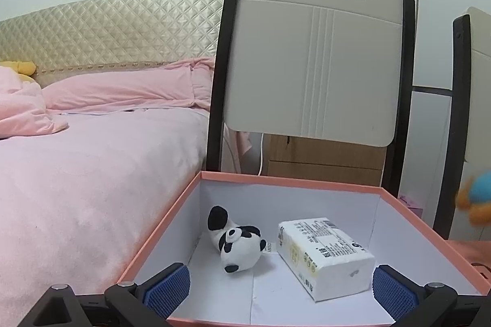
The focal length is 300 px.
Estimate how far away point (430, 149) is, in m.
1.166
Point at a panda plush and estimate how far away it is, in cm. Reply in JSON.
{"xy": [239, 245], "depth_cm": 37.6}
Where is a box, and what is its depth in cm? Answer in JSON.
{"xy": [331, 265], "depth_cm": 34.5}
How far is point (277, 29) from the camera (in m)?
0.435
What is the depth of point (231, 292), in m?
0.355
